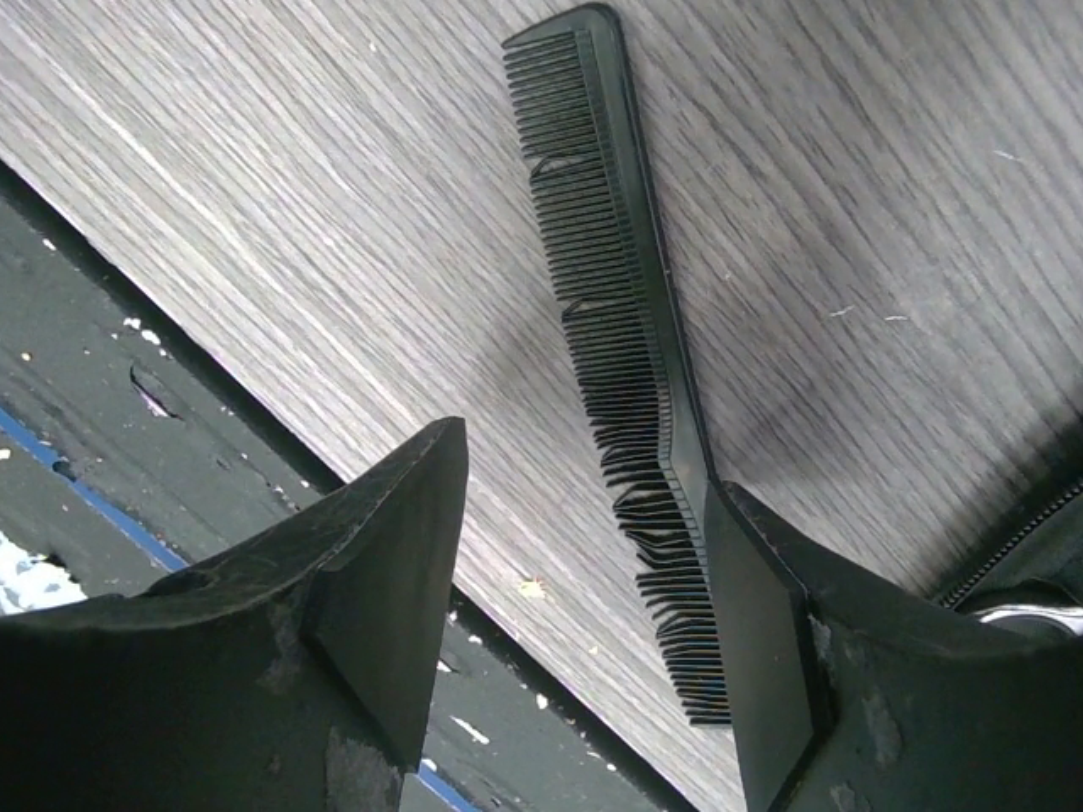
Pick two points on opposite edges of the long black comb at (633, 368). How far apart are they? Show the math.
Real size ≈ 2.3 cm
Opposite edges: (579, 380), (688, 357)
Size in the image = √((688 - 579)² + (380 - 357)²) = 111 px
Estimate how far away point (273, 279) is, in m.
0.16
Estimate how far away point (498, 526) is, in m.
0.18
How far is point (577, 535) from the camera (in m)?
0.17
